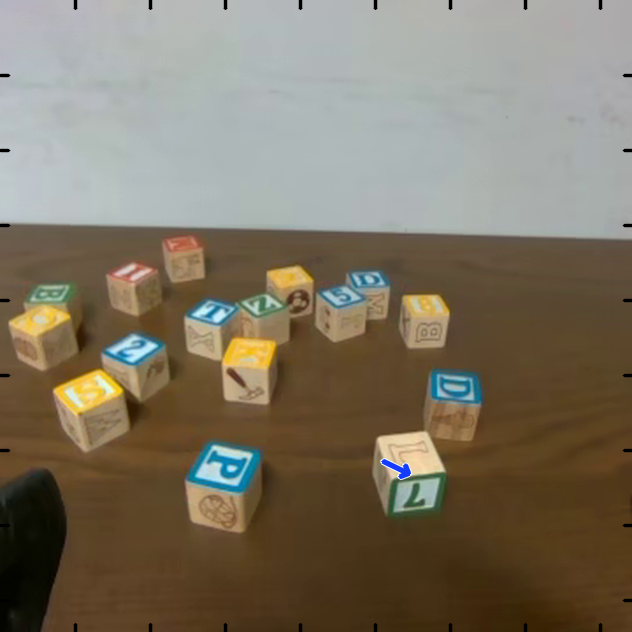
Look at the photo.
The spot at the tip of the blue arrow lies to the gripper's right.
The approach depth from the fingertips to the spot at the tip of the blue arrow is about 0.157 m.
